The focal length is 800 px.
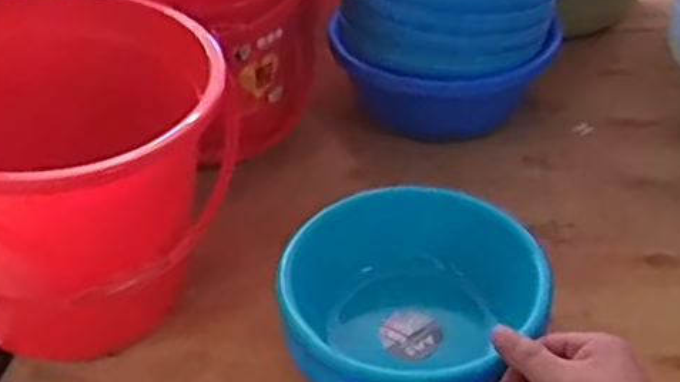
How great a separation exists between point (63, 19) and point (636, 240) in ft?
1.86

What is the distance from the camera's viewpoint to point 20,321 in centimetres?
64.9

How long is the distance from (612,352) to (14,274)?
434 millimetres

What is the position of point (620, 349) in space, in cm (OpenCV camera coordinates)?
(17.3, 9.8, 50.6)

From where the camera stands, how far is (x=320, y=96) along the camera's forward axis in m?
1.04

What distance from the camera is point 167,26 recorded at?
671mm

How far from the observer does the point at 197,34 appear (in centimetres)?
64.3

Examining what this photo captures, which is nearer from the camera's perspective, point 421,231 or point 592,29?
point 421,231

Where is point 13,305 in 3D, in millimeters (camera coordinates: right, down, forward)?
(-263, 92, 638)

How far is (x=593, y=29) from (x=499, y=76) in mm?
298

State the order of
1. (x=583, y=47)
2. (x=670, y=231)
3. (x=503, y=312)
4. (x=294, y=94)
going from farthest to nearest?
(x=583, y=47) → (x=294, y=94) → (x=670, y=231) → (x=503, y=312)

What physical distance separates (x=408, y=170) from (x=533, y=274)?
294 millimetres

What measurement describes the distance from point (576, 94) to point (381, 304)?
0.51 metres

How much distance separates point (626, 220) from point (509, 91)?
198 mm

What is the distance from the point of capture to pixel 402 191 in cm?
66.7

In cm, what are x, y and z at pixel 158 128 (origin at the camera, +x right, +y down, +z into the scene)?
(-16.5, -5.7, 72.3)

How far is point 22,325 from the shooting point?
0.65m

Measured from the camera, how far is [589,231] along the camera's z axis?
0.80 meters

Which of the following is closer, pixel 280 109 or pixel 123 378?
pixel 123 378

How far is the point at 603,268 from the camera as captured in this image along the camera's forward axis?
2.524ft

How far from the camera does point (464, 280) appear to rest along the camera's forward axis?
662mm

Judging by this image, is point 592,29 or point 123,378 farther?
point 592,29

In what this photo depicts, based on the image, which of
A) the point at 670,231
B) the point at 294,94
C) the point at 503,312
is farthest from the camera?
the point at 294,94
